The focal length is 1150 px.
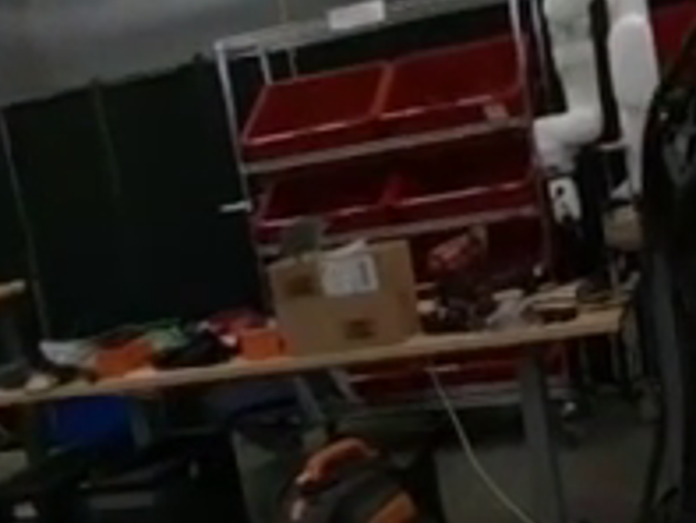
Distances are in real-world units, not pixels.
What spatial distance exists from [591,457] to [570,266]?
3.014ft

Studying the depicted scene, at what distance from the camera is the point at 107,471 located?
328.8cm

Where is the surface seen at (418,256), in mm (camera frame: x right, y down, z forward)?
(202, -8, 3254)

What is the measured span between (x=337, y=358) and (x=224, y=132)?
7.679ft

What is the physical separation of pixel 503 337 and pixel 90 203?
2.876m

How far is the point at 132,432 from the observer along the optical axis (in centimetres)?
357.5

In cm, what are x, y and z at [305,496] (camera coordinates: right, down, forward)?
(-9.3, 52.3, 250.8)

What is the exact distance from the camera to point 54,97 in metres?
5.367

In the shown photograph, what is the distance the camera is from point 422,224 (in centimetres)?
432.8

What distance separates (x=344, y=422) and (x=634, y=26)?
152.6 centimetres

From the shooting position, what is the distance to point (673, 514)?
63.0 centimetres

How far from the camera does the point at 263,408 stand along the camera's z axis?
11.940ft

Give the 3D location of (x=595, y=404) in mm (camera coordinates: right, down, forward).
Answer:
(891, 516, 4050)

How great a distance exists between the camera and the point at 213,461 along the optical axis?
333.5 cm

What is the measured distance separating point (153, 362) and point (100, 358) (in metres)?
0.230

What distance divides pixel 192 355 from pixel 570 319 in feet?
3.623

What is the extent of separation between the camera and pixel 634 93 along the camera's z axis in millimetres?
2636

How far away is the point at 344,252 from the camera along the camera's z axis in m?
3.029
